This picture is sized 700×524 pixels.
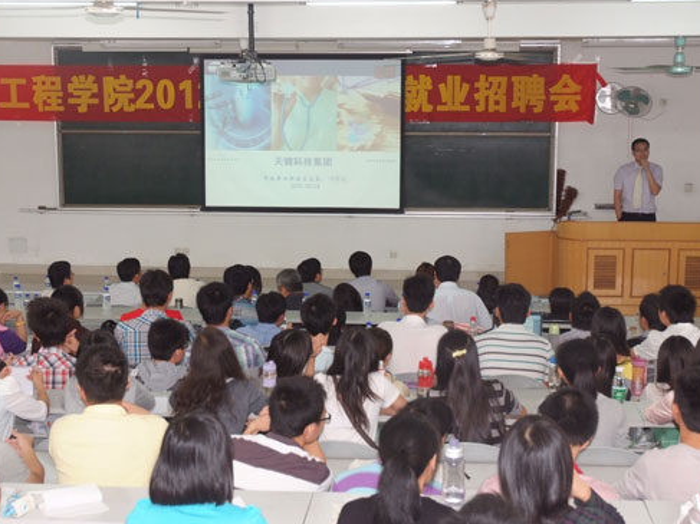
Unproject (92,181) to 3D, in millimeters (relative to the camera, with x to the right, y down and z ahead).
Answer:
(-2867, -897, 11199)

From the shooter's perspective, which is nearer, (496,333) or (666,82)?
(496,333)

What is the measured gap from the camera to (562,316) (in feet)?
22.1

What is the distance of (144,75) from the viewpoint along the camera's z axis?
10384mm

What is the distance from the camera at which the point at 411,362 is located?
548 cm

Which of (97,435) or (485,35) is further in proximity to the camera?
(485,35)

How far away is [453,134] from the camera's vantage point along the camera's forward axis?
10833 mm

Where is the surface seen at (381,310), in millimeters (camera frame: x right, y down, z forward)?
(233, 361, 7474)

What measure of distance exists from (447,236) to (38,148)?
15.3ft

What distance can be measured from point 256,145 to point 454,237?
7.82 ft

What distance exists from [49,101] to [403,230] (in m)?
3.97

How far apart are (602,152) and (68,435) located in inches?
331

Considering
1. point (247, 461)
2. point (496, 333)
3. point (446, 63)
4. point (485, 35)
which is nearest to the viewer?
point (247, 461)

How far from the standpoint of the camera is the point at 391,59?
34.6ft

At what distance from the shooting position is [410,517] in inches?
102

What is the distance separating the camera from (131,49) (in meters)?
10.8

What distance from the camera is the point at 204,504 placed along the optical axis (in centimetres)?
269

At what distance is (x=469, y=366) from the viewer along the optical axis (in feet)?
13.3

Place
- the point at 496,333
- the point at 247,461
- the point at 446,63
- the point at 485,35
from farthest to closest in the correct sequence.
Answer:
the point at 446,63 > the point at 485,35 > the point at 496,333 > the point at 247,461

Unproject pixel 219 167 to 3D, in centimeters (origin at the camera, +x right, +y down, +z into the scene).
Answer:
(-142, -103, 1097)

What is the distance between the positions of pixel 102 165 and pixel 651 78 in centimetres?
600

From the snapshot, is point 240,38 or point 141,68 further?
point 141,68

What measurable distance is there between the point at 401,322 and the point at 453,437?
1725 millimetres
